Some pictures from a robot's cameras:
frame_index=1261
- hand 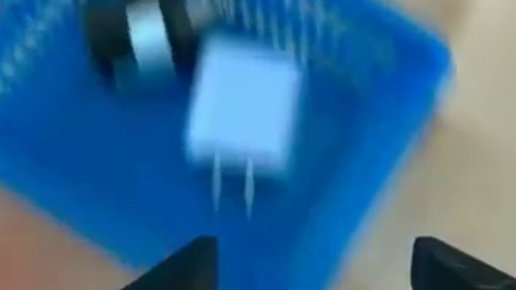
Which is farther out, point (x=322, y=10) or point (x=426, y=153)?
point (x=426, y=153)
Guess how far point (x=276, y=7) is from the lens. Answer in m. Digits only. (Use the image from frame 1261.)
0.212
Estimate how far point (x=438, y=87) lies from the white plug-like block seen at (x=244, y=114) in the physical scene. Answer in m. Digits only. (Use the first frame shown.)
0.075
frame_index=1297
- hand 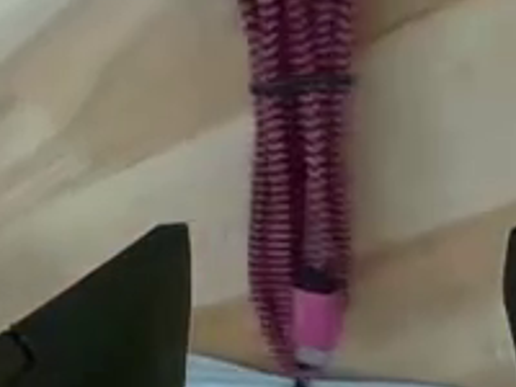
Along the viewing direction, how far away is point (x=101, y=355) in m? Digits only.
0.071
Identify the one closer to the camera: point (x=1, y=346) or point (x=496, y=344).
point (x=1, y=346)
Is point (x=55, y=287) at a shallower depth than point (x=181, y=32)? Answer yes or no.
No.
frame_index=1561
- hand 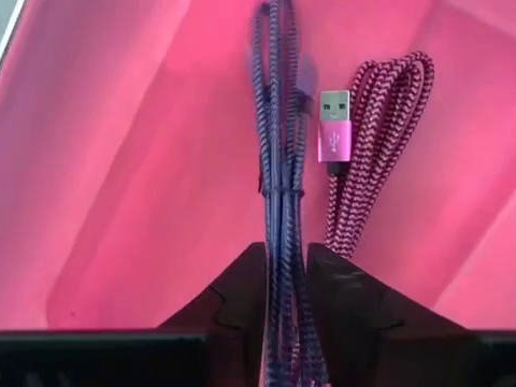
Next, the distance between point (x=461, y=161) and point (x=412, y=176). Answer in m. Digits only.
0.022
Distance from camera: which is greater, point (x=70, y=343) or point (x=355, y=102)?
point (x=355, y=102)
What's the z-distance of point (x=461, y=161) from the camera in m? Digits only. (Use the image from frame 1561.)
0.150
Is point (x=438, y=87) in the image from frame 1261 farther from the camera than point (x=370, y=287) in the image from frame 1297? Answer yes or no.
No.
